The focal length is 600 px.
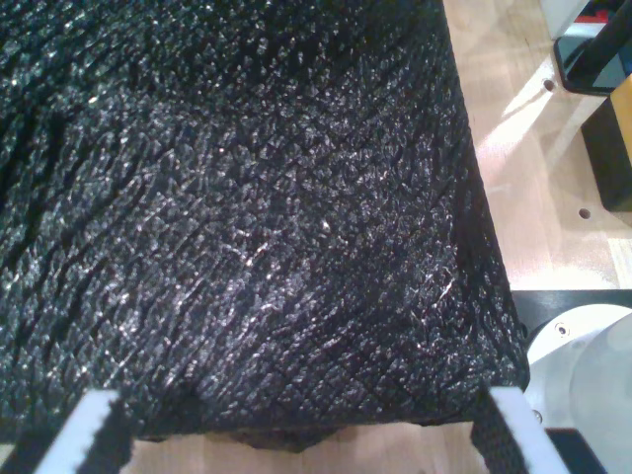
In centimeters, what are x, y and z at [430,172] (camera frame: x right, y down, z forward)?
(5.2, -3.2, 28.0)

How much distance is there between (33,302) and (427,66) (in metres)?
0.220

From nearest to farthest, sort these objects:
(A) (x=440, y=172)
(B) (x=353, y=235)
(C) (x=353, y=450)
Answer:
(B) (x=353, y=235) → (A) (x=440, y=172) → (C) (x=353, y=450)

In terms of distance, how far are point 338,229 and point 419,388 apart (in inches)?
2.84

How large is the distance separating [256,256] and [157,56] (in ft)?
0.368

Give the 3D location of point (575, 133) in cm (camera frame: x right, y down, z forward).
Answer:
(17.6, -7.3, 41.4)

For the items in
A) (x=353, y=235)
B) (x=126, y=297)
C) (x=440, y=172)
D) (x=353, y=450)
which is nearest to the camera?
(x=126, y=297)

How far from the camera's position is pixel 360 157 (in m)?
0.276

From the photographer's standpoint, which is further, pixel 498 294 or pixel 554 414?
pixel 554 414

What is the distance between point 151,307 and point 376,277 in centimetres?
9.0

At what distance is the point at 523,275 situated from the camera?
367mm

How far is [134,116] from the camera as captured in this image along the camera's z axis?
0.266 meters

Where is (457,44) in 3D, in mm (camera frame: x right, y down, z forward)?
(100, -139, 430)

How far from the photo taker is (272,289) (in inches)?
9.34

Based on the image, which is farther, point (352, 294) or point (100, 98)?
point (100, 98)

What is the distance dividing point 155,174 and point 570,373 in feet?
0.770

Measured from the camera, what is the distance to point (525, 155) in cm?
40.2

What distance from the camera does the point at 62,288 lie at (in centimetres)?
22.6

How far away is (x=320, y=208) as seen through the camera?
258 mm

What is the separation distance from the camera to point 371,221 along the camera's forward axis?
260 millimetres

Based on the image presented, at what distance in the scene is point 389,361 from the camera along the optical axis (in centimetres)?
23.4

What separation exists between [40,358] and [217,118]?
0.410 ft

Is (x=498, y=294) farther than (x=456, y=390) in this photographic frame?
Yes
